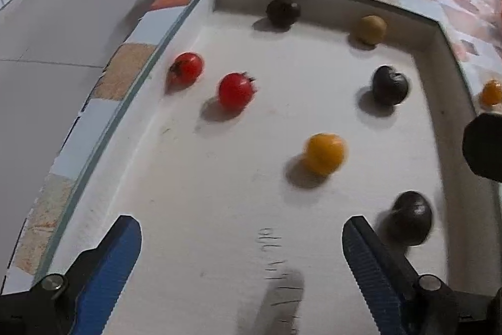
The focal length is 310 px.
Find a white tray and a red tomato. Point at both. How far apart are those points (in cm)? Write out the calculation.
White tray: pixel (242, 293), depth ≈ 12.8 cm
Red tomato: pixel (236, 89), depth ≈ 17.8 cm
Offset in the image plane ≈ 9.8 cm
Depth offset = 17.8 - 12.8 = 5.0 cm
Total distance = √(offset in the image plane² + depth offset²) = √(9.8² + 5.0²) = 11.0 cm
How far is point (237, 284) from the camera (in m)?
0.130
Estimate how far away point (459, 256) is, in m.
0.136
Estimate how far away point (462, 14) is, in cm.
31.0
